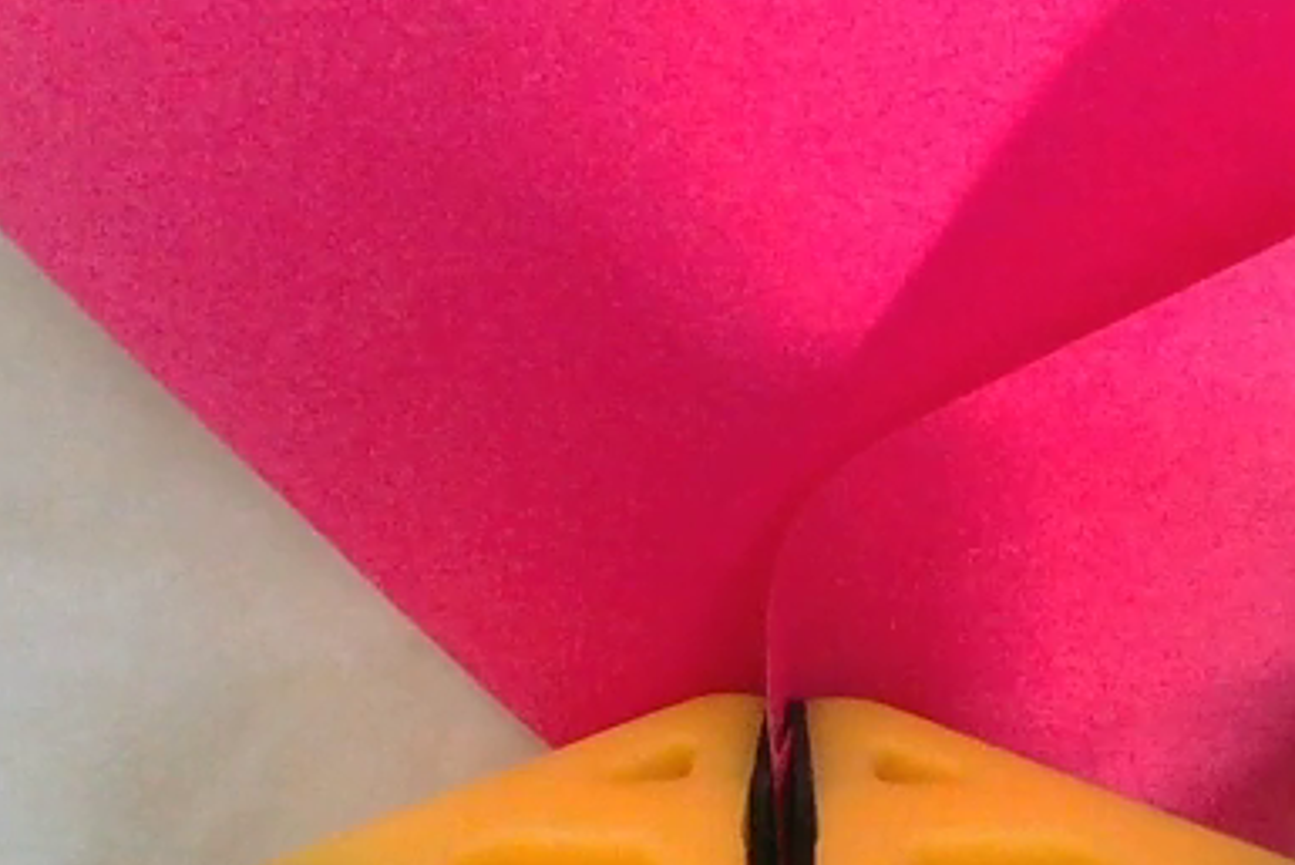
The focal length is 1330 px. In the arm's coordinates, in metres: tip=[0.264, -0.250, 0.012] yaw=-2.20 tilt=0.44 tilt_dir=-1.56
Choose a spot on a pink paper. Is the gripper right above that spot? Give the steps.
Pink paper: at (822, 55)
Where the gripper would land: (784, 757)
Gap right in the picture ≈ 0.001 m
Gap up in the picture ≈ 0.049 m
Picture right, in the arm's axes = (cos(yaw), sin(yaw)) = (cos(-2.20), sin(-2.20)) = (-0.589, -0.808)
Picture up, in the arm's axes = (-sin(yaw), cos(yaw)) = (0.808, -0.589)
Move = gap right * picture right + gap up * picture up = 0.001 * (-0.589, -0.808) + 0.049 * (0.808, -0.589) = (0.039, -0.030) m
New position = tip + move = (0.264, -0.250) + (0.039, -0.030) = (0.303, -0.280) m
Distance to move = sqrt(0.039^2 + (-0.030)^2) = 0.049 m
Lined up (within 0.02 m)? 0.049 >= 0.02, so no
